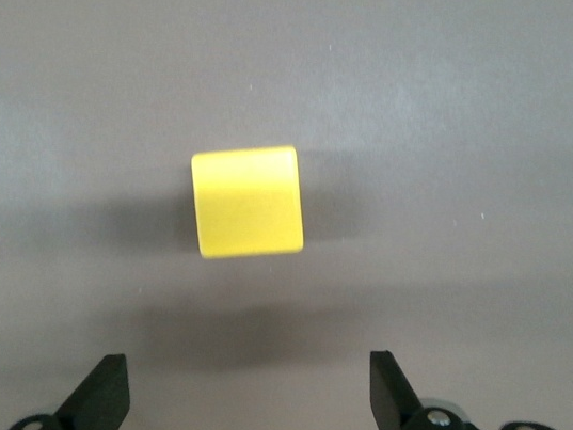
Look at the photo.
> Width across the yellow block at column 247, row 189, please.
4.9cm.
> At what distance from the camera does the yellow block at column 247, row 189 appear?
19.5cm.
